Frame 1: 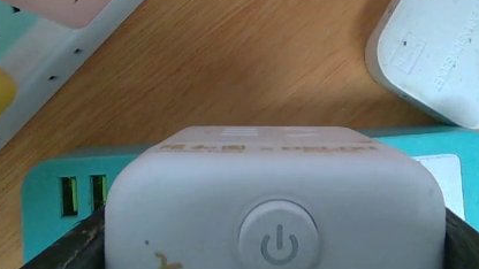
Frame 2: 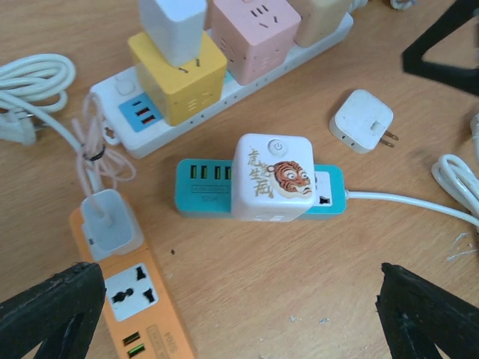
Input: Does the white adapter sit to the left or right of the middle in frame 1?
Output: right
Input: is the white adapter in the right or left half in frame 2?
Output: right
